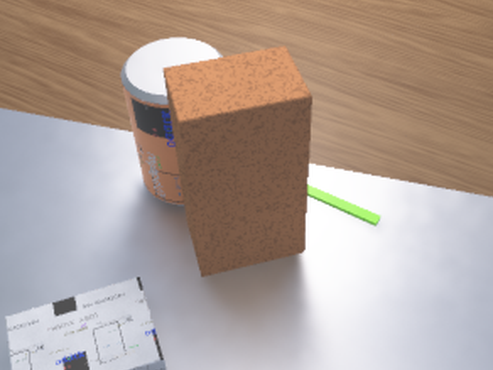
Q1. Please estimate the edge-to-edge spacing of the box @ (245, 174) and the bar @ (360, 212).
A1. 15mm

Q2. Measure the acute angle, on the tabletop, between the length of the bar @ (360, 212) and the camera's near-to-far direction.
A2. 54°

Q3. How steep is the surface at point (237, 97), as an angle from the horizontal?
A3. 0°

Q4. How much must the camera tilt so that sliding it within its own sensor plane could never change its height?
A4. 43°

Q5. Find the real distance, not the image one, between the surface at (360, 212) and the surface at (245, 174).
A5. 133mm

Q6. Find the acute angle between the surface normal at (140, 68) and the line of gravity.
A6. 0°

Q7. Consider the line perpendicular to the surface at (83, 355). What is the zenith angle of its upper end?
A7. 0°

